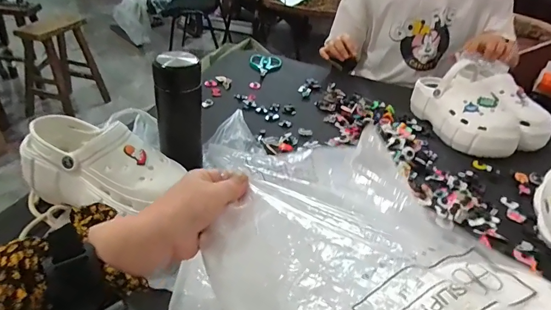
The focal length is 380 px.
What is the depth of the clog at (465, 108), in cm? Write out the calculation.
Edges: (447, 72), (509, 156)
Physical size parallel to the image plane: about 21.7 cm
Size in the image = sqrt((509 - 447)^2 + (156 - 72)^2) = 104 px
Distance from the camera = focal length * physical size / size in the image = 380 * 21.7 / 104 = 79.3 cm
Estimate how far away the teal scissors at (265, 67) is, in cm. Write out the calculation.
Edges: (255, 70), (276, 56)
Physical size parallel to the image plane: about 6.6 cm
Size in the image = sqrt((276 - 255)^2 + (70 - 56)^2) = 25 px
Distance from the camera = focal length * physical size / size in the image = 380 * 6.6 / 25 = 100.3 cm
